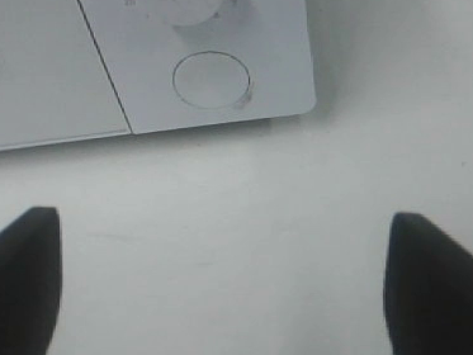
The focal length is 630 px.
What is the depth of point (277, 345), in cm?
23.7
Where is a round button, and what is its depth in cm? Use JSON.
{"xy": [212, 80], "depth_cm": 28.8}
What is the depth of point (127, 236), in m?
0.286
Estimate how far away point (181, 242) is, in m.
0.278
